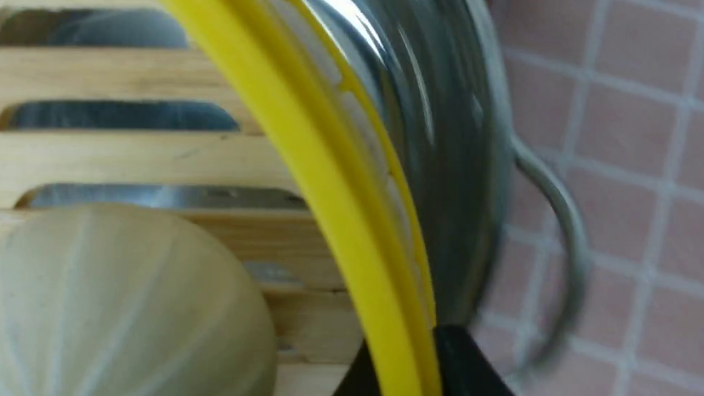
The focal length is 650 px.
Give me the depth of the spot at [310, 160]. 68 mm
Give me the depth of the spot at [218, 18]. 65 mm
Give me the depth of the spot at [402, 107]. 257 mm
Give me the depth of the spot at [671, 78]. 302 mm
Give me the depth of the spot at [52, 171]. 118 mm
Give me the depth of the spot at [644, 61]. 304 mm
